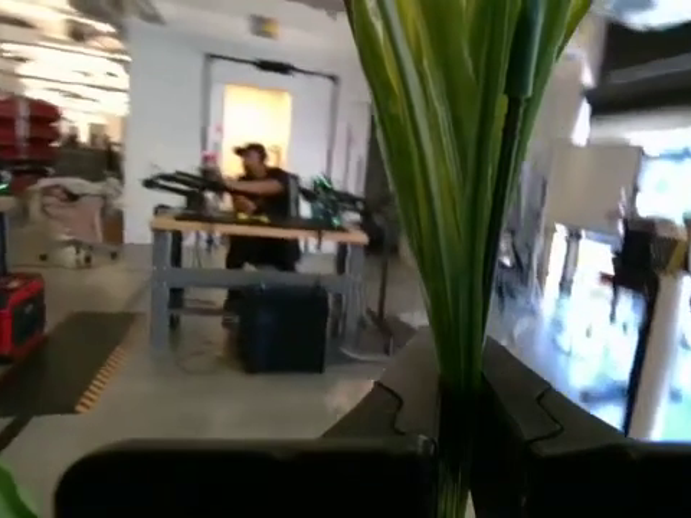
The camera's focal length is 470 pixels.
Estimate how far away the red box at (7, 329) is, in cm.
254.8
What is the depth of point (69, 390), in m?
2.258
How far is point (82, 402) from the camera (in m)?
2.177
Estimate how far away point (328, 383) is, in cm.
267.7
